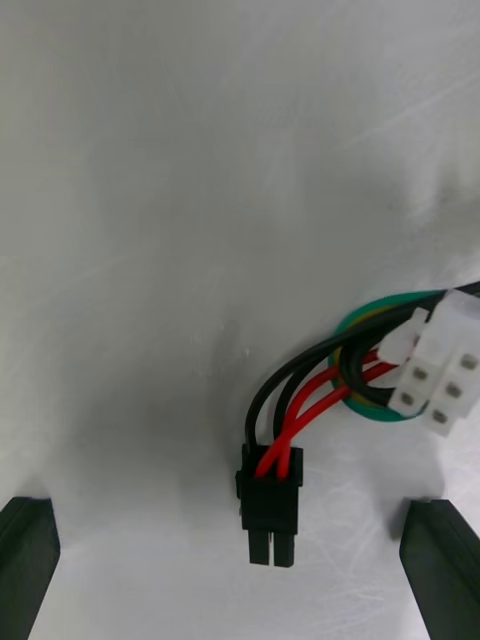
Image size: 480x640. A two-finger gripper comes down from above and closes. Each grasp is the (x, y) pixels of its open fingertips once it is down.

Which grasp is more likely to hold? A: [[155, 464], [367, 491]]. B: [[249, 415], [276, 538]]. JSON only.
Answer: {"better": "A", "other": "slips"}

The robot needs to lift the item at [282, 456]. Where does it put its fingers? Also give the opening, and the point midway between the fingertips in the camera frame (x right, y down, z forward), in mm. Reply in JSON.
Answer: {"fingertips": [[184, 477], [341, 484]], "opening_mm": 37, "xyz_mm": [7, 38, 93]}

